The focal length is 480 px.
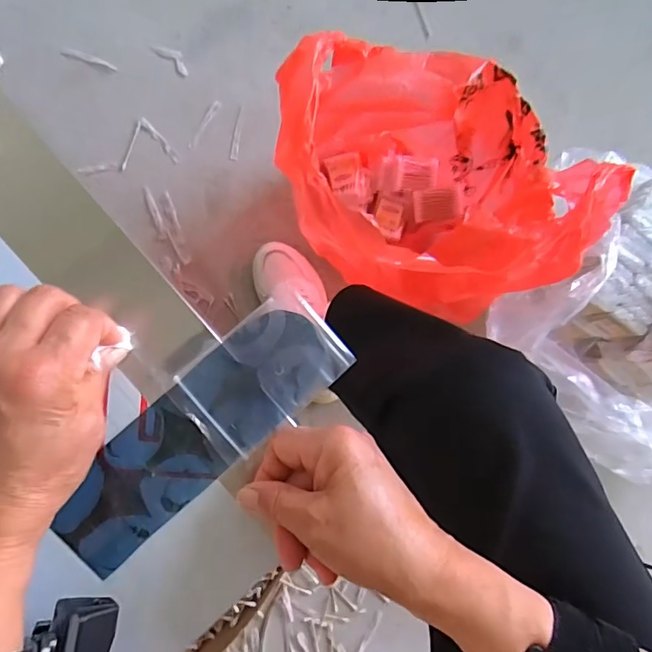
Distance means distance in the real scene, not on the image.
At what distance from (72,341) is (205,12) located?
2.414 feet

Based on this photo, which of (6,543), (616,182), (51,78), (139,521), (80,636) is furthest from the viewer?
(51,78)

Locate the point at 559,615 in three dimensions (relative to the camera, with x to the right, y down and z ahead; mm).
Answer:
(115, 143, 238)

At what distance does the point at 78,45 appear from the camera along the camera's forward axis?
2.424ft

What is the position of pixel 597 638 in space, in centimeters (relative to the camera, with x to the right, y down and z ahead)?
(13.0, 14.9, 23.2)

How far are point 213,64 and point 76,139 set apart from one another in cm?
24.3

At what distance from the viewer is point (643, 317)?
2.171ft

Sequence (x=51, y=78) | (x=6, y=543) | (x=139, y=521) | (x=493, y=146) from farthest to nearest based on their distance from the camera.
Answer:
(x=51, y=78) → (x=493, y=146) → (x=139, y=521) → (x=6, y=543)

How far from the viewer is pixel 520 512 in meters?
0.273

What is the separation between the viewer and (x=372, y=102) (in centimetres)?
54.9

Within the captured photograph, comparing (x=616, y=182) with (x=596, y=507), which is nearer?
(x=596, y=507)

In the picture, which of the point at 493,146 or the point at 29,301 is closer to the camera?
the point at 29,301

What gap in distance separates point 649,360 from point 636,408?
131 millimetres

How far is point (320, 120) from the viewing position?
608 mm

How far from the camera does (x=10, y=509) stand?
0.720 ft

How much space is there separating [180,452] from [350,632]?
612 millimetres

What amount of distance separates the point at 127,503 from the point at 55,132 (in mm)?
647

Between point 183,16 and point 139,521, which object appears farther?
point 183,16

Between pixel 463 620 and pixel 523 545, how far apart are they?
6.0 cm

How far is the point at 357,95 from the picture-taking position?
1.779 feet

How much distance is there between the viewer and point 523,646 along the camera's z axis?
0.736 feet

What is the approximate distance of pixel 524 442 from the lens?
286 mm

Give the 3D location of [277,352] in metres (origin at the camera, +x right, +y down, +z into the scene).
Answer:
(-0.030, 0.017, 0.307)
